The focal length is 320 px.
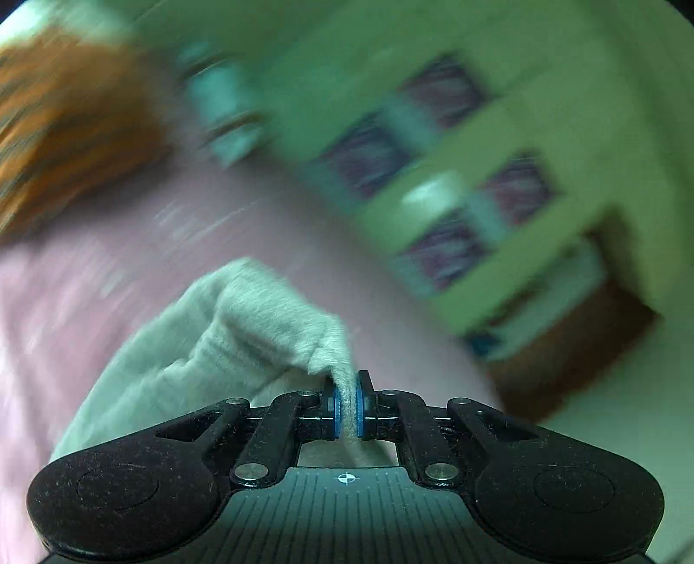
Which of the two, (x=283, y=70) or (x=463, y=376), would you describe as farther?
(x=283, y=70)

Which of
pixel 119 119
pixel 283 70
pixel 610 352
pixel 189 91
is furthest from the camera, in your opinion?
pixel 610 352

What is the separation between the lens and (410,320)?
1078 mm

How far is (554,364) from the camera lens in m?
2.611

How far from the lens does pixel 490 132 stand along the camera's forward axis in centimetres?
166.0

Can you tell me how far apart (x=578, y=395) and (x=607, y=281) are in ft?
4.133

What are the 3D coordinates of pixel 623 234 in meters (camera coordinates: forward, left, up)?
(1.940, -2.303, 0.560)

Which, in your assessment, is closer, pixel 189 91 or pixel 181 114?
pixel 181 114

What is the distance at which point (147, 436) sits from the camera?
65mm

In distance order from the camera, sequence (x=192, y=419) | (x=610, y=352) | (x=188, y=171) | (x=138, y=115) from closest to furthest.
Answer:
1. (x=192, y=419)
2. (x=138, y=115)
3. (x=188, y=171)
4. (x=610, y=352)

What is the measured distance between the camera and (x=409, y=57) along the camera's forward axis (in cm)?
147.6

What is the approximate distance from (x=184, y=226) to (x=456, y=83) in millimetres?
1861

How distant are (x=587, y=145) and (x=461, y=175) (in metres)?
1.048

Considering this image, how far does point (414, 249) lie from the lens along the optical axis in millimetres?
2020

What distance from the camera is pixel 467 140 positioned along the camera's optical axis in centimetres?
169.6

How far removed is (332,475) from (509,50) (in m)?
2.314

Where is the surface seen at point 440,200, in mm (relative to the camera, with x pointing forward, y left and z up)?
(1874, -567, 616)

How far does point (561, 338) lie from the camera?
270.9cm

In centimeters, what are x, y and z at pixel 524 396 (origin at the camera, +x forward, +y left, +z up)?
(266.9, -167.6, -91.3)

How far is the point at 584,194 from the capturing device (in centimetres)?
177.8

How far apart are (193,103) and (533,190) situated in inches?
79.08

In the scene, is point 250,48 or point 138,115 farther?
point 250,48

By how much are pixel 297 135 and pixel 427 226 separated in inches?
38.08
